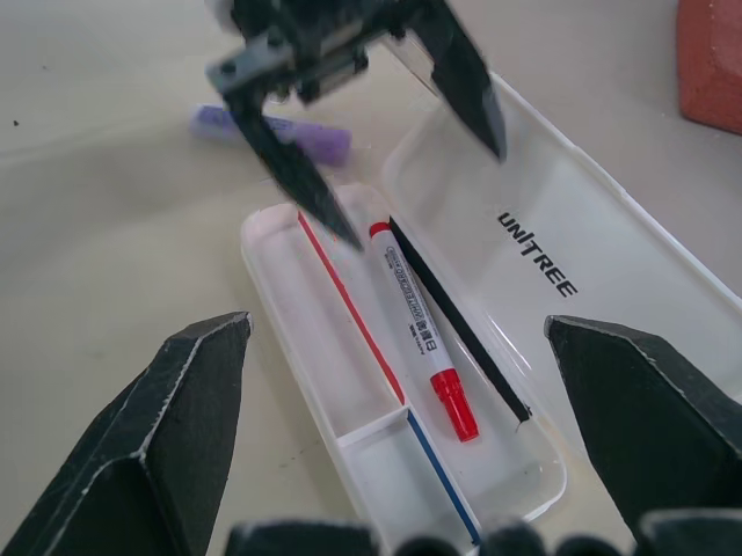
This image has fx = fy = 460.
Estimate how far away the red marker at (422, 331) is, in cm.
25.3
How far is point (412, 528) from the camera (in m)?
0.188
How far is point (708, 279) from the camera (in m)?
0.170
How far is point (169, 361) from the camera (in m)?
0.070
